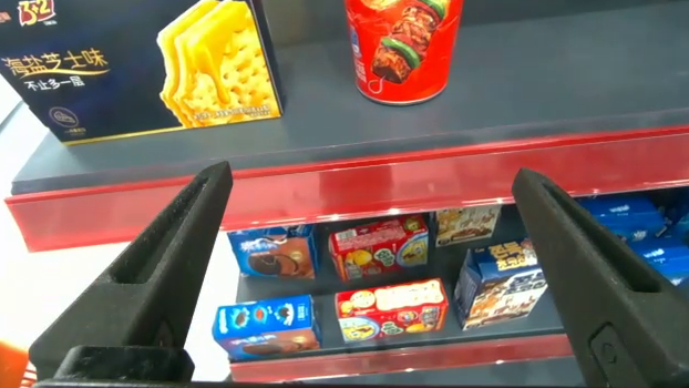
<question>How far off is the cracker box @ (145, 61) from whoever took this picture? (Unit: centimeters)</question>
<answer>Approximately 21.9 cm</answer>
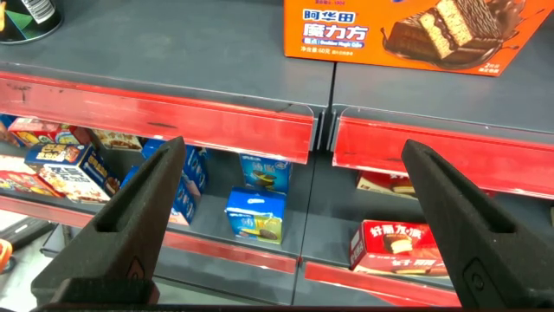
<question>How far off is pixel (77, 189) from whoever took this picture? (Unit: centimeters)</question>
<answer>Approximately 57.1 cm</answer>
